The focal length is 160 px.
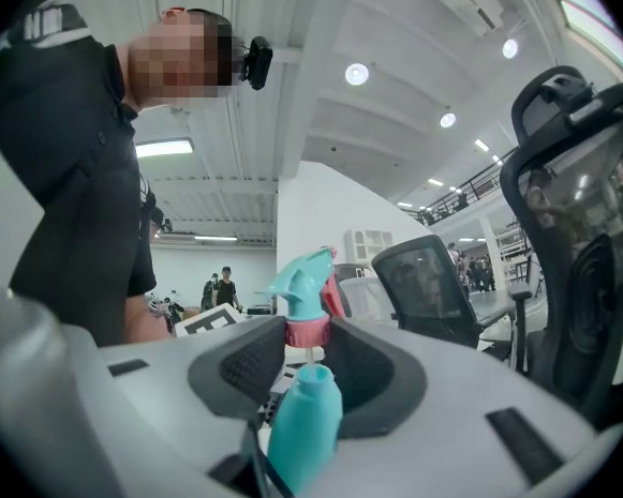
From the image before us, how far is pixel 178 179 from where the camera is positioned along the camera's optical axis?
2.14 metres

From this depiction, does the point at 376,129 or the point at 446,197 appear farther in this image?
the point at 446,197

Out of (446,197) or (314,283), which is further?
(446,197)

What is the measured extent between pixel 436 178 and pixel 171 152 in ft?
23.85

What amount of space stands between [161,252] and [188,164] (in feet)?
11.97

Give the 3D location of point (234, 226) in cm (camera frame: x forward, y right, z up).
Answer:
(392.7, -200.6, 56.9)

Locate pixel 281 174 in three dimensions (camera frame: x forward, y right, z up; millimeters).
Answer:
(2043, -408, 1020)

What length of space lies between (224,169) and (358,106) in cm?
385.3

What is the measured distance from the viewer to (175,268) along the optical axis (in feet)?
12.90

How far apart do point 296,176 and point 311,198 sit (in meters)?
0.95

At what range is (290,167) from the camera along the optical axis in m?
1.91

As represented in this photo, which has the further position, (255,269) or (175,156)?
(255,269)

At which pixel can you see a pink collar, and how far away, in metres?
(307, 333), 0.104 metres

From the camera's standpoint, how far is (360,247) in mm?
2873

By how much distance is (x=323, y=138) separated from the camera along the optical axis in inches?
173.88

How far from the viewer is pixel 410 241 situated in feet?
1.75

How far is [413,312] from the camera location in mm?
683

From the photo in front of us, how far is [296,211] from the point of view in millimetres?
2030

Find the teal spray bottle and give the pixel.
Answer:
(307, 424)
